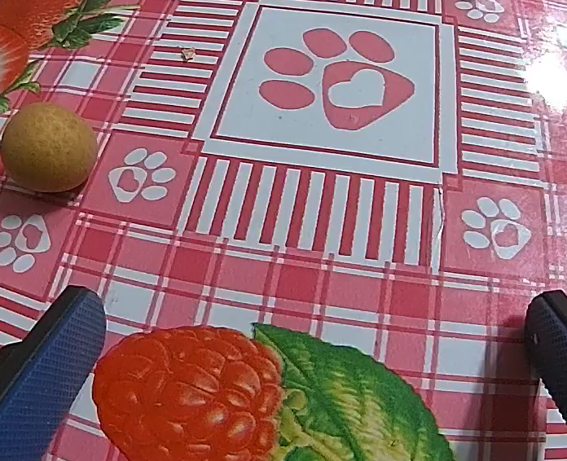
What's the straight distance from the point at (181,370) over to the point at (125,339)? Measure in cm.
1.6 centimetres
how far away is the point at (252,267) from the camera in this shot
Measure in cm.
12.5 centimetres
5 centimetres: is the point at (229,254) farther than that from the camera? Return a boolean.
true
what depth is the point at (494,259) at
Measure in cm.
12.2 centimetres
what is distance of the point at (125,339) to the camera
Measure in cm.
11.7 centimetres
